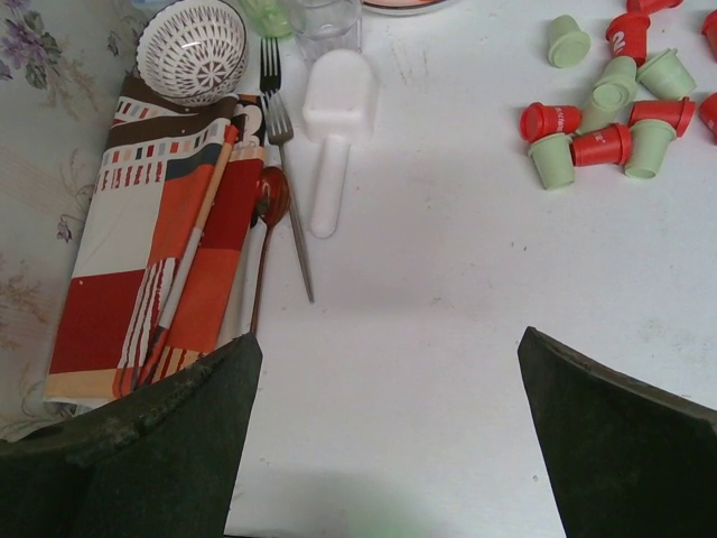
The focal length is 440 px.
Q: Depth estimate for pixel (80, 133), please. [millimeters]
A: I'd say 447 millimeters.
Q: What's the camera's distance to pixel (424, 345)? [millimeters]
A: Estimated at 372 millimeters.
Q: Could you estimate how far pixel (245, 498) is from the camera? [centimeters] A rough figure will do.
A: 36 centimeters from the camera.
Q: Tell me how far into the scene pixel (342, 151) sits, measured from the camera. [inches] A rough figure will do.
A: Close to 17 inches.
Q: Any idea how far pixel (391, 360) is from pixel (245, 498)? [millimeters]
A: 164 millimeters
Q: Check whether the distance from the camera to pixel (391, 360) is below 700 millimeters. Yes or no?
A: yes
